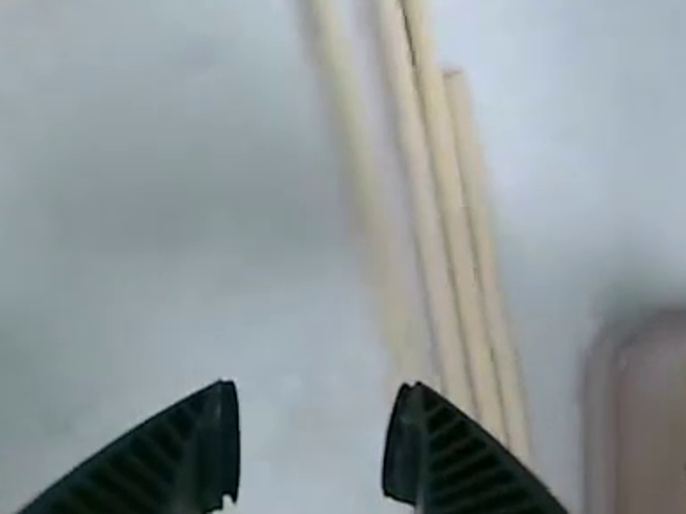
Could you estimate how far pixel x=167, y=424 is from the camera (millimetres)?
roughly 117 millimetres
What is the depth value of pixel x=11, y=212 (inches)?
roughly 6.3 inches
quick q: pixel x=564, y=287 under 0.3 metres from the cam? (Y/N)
Y
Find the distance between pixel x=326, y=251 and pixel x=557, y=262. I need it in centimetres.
roughly 5.3 centimetres
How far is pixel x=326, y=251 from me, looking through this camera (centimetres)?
roughly 17.2 centimetres
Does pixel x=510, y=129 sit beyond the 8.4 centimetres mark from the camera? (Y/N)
Y
